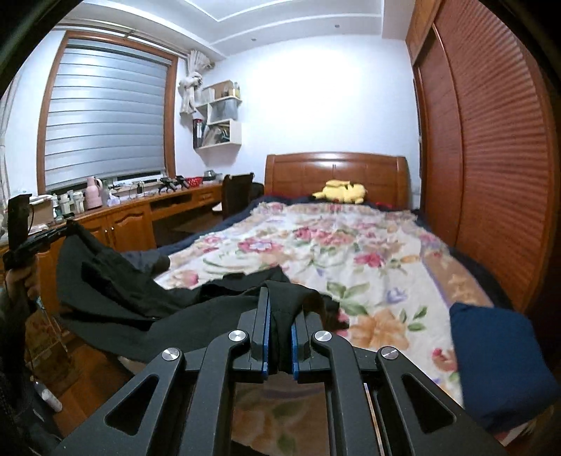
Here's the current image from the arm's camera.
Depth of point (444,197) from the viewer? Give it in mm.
It's roughly 1067 millimeters from the lens.
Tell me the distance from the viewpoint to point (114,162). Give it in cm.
143.0 centimeters.
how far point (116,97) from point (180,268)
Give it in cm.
It's about 177.3 centimeters.
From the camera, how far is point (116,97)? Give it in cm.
The depth is 122.7 centimeters.
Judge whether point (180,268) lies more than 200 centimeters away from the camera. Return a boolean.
false
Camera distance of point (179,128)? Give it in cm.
Its depth is about 200.6 centimeters.
